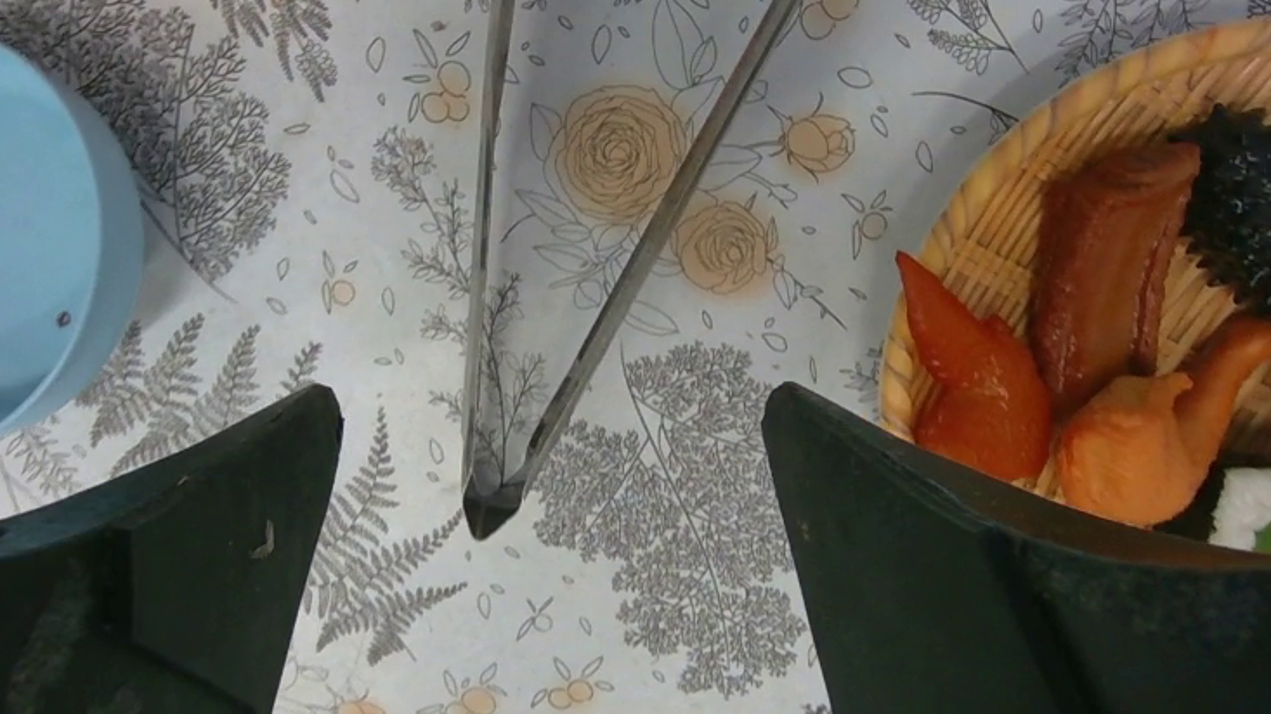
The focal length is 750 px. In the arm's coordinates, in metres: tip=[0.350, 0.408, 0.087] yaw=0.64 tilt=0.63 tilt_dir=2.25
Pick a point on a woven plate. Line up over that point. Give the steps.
Woven plate: at (1147, 94)
Going straight down, the gripper lands at: (562, 302)
Offset right in the image ≈ 0.148 m
Offset up in the image ≈ 0.060 m
Image right, in the arm's axes = (cos(yaw), sin(yaw)) = (cos(0.64), sin(0.64)) = (0.802, 0.597)
Image up, in the arm's axes = (-sin(yaw), cos(yaw)) = (-0.597, 0.802)
Move = offset right · image right + offset up · image up = 0.148 · (0.802, 0.597) + 0.060 · (-0.597, 0.802) = (0.083, 0.136) m
Target = tip + move = (0.350, 0.408) + (0.083, 0.136) = (0.433, 0.544) m
Distance to move = √(0.083² + 0.136²) = 0.159 m
Lined up already (within 0.02 m)? 0.159 ≥ 0.02, so no
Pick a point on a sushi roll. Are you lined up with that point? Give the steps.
Sushi roll: at (1249, 505)
Going straight down, the gripper lands at: (562, 302)
Offset right in the image ≈ 0.189 m
Offset up in the image ≈ -0.048 m
Image right, in the arm's axes = (cos(yaw), sin(yaw)) = (cos(0.64), sin(0.64)) = (0.802, 0.597)
Image up, in the arm's axes = (-sin(yaw), cos(yaw)) = (-0.597, 0.802)
Move = offset right · image right + offset up · image up = 0.189 · (0.802, 0.597) + (-0.048) · (-0.597, 0.802) = (0.180, 0.074) m
Target = tip + move = (0.350, 0.408) + (0.180, 0.074) = (0.530, 0.482) m
Distance to move = √(0.180² + 0.074²) = 0.195 m
Lined up (within 0.02 m)? 0.195 ≥ 0.02, so no
